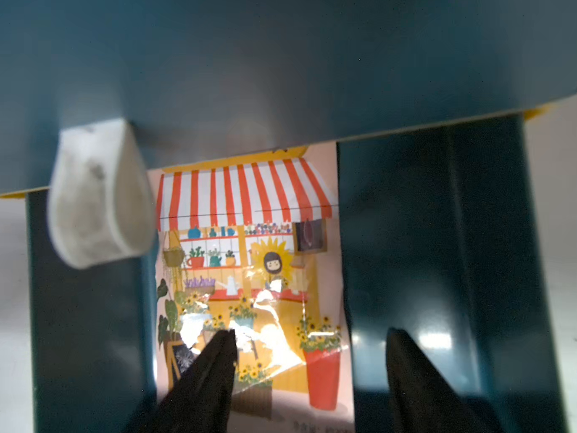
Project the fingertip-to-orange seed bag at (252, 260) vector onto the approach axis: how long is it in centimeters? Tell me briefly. 6.2cm.
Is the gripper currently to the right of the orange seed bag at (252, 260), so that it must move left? Yes.
